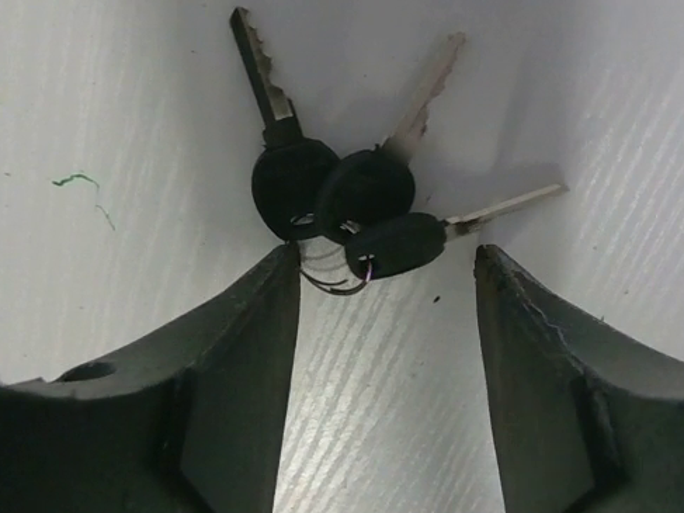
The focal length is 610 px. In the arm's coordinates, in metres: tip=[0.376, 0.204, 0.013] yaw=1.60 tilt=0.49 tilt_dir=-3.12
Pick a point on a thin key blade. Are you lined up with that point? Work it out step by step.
Thin key blade: pixel (402, 142)
Spot straight below the gripper: (386, 255)
Offset right in the image ≈ 0.004 m
Offset up in the image ≈ 0.028 m
Image right, in the arm's axes = (cos(yaw), sin(yaw)) = (cos(1.60), sin(1.60)) = (-0.029, 1.000)
Image up, in the arm's axes = (-sin(yaw), cos(yaw)) = (-1.000, -0.029)
Move = offset right * image right + offset up * image up = 0.004 * (-0.029, 1.000) + 0.028 * (-1.000, -0.029) = (-0.028, 0.003) m
Goal = tip + move = (0.376, 0.204) + (-0.028, 0.003) = (0.348, 0.207) m
Distance to move = sqrt((-0.028)^2 + 0.003^2) = 0.028 m
Lined up (within 0.02 m)? 0.028 >= 0.02, so no
